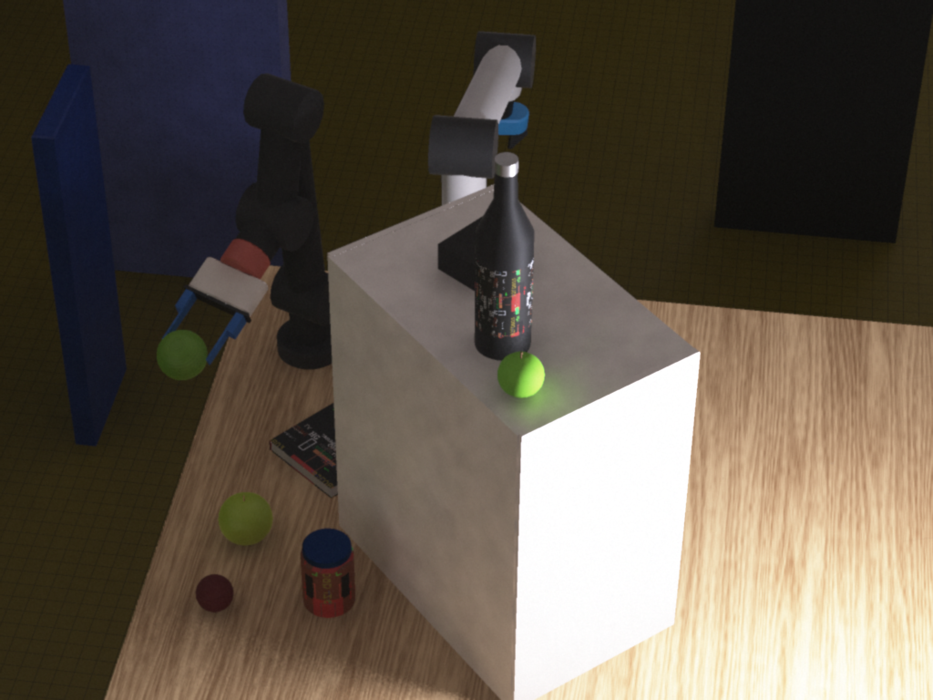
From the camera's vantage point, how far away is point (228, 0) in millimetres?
4920

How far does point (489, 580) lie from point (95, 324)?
1.981m

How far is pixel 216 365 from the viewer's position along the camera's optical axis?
5.202 metres

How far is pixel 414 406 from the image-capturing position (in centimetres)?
311.9

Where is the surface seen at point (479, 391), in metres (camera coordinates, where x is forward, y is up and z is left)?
(2.954, -0.054, -0.017)

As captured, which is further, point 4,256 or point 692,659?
point 4,256

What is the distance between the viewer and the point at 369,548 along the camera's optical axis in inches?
135.71

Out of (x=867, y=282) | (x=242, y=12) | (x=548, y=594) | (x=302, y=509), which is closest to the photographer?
(x=548, y=594)

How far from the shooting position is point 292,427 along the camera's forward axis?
11.986 ft

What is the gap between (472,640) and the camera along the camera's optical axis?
3252 mm

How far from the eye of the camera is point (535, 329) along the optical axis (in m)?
3.051

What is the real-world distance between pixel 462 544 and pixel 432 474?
4.21 inches

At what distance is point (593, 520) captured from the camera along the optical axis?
121.54 inches

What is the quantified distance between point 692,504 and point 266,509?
67.1 cm

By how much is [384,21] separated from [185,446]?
70.78 inches

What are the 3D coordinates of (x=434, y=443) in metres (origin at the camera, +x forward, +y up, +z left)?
(3.109, -0.129, 0.045)

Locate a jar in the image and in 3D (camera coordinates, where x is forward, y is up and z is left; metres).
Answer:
[327, 572], at (3.298, -0.326, 0.203)

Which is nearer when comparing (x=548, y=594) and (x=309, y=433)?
(x=548, y=594)
